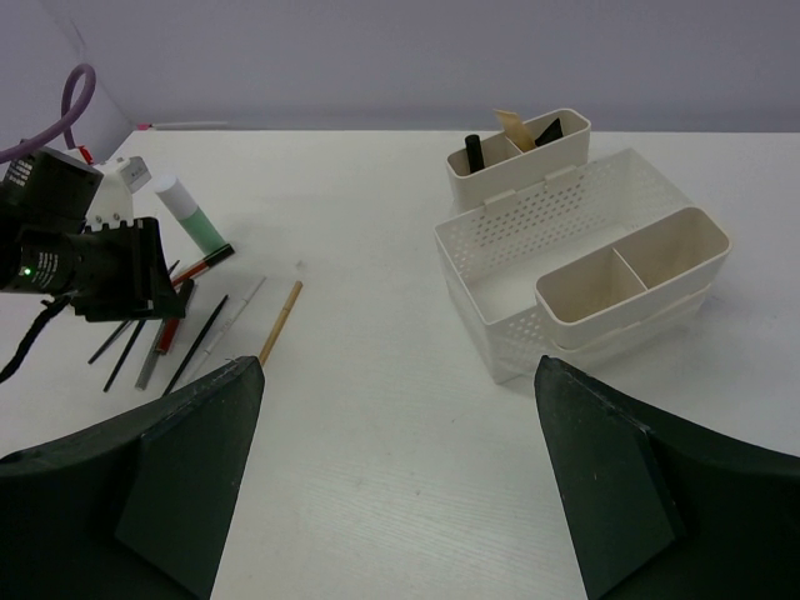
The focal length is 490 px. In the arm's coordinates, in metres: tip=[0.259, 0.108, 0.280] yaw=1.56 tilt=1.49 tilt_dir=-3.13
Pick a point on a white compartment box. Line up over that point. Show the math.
White compartment box: at (620, 259)
Going straight down, the gripper lands at: (484, 542)
Gap right in the picture ≈ 0.119 m
Gap up in the picture ≈ 0.150 m
Picture right, in the arm's axes = (cos(yaw), sin(yaw)) = (cos(1.56), sin(1.56)) = (0.011, 1.000)
Picture up, in the arm's axes = (-sin(yaw), cos(yaw)) = (-1.000, 0.011)
Move = gap right × picture right + gap up × picture up = 0.119 × (0.011, 1.000) + 0.150 × (-1.000, 0.011) = (-0.149, 0.121) m
New position = tip + move = (0.259, 0.108) + (-0.149, 0.121) = (0.110, 0.229) m
Distance to move = √((-0.149)² + 0.121²) = 0.192 m
Lined up already (within 0.02 m)? 0.192 ≥ 0.02, so no
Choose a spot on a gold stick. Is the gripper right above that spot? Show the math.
Gold stick: at (298, 284)
Going straight down, the gripper lands at: (484, 542)
Gap right in the picture ≈ -0.188 m
Gap up in the picture ≈ 0.279 m
Picture right, in the arm's axes = (cos(yaw), sin(yaw)) = (cos(1.56), sin(1.56)) = (0.011, 1.000)
Picture up, in the arm's axes = (-sin(yaw), cos(yaw)) = (-1.000, 0.011)
Move = gap right × picture right + gap up × picture up = -0.188 × (0.011, 1.000) + 0.279 × (-1.000, 0.011) = (-0.281, -0.185) m
New position = tip + move = (0.259, 0.108) + (-0.281, -0.185) = (-0.022, -0.077) m
Distance to move = √((-0.281)² + (-0.185)²) = 0.336 m
Lined up (within 0.02 m)? 0.336 ≥ 0.02, so no
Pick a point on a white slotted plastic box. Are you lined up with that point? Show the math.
White slotted plastic box: at (498, 246)
Going straight down, the gripper lands at: (484, 542)
Gap right in the picture ≈ 0.041 m
Gap up in the picture ≈ 0.258 m
Picture right, in the arm's axes = (cos(yaw), sin(yaw)) = (cos(1.56), sin(1.56)) = (0.011, 1.000)
Picture up, in the arm's axes = (-sin(yaw), cos(yaw)) = (-1.000, 0.011)
Move = gap right × picture right + gap up × picture up = 0.041 × (0.011, 1.000) + 0.258 × (-1.000, 0.011) = (-0.258, 0.044) m
New position = tip + move = (0.259, 0.108) + (-0.258, 0.044) = (0.001, 0.152) m
Distance to move = √((-0.258)² + 0.044²) = 0.262 m
Lined up (within 0.02 m)? 0.262 ≥ 0.02, so no
